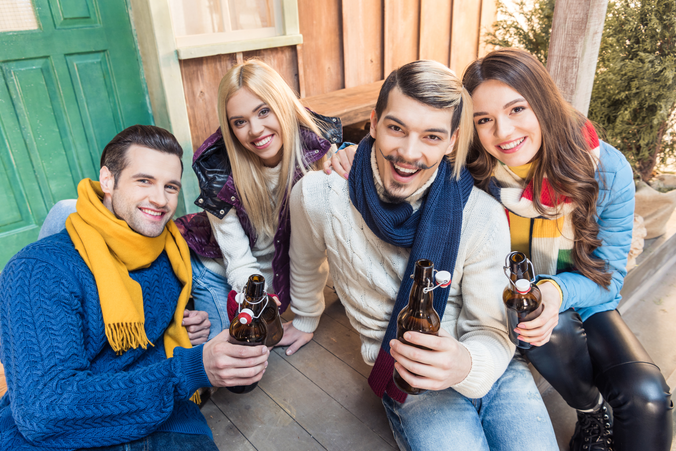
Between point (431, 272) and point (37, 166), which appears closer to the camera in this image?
point (431, 272)

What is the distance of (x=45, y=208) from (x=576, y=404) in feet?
9.97

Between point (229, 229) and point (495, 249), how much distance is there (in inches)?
46.6

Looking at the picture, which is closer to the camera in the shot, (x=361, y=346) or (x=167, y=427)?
(x=167, y=427)

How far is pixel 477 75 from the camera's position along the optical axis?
159cm

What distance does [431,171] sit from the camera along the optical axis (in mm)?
1556

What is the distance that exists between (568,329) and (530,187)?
1.77 ft

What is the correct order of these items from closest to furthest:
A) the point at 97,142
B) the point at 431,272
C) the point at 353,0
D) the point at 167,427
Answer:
the point at 431,272 → the point at 167,427 → the point at 97,142 → the point at 353,0

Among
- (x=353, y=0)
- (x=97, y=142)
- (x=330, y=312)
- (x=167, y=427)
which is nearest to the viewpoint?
(x=167, y=427)

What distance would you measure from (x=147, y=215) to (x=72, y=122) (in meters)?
1.58

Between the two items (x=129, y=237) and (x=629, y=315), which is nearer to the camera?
(x=129, y=237)

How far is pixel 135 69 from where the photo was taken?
9.59 feet

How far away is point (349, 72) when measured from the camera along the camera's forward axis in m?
4.04

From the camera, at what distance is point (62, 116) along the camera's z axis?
2.73 metres

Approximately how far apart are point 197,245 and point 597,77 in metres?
2.85

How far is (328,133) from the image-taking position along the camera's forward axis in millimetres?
2255

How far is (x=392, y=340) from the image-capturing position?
4.22ft

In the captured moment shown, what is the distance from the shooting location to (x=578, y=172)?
5.22ft

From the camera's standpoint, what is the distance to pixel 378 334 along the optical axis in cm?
173

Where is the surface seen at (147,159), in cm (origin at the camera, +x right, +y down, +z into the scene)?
(-70, -24, 166)

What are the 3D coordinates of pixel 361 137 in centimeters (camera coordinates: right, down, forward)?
(21, -81, 417)

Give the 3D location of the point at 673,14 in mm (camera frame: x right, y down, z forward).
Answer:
(2016, -1267, 2721)

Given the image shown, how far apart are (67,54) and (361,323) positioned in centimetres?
235
